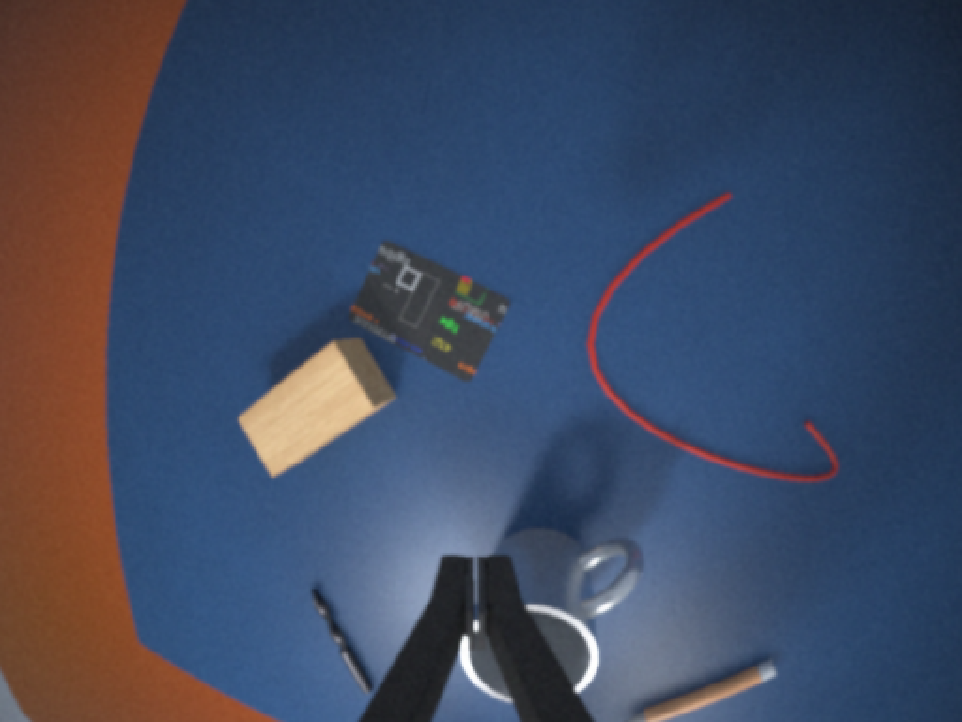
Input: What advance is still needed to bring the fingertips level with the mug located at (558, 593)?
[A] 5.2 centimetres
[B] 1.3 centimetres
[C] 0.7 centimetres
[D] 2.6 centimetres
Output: A
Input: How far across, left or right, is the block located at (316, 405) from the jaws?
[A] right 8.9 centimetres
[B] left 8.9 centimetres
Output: B
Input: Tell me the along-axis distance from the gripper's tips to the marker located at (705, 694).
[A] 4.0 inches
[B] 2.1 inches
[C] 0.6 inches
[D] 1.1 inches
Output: B
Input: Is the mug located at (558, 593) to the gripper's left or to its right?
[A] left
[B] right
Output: B
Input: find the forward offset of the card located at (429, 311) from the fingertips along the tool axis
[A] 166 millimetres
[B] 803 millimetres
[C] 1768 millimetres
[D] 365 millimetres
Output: A
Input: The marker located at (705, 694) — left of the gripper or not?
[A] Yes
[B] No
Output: B
